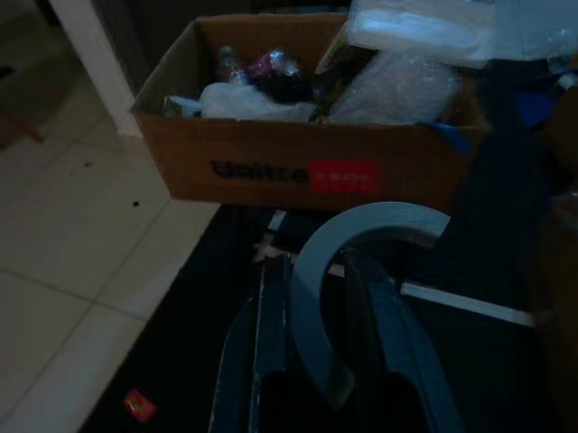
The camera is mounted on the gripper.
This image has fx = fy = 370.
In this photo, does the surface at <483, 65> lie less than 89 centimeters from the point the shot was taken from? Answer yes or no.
Yes
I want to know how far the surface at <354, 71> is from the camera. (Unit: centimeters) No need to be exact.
Approx. 55 centimeters
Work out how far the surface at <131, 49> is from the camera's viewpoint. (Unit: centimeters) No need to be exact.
Approx. 109 centimeters
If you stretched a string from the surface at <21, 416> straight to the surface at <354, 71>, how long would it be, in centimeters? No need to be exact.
Approx. 100 centimeters
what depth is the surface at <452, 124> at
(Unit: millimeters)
Approx. 465 millimeters
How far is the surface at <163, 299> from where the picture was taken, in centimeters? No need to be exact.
Approx. 94 centimeters
